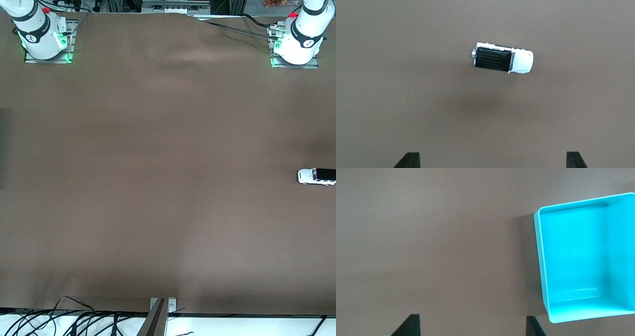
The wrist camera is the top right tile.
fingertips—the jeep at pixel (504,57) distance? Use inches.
13.7 inches.

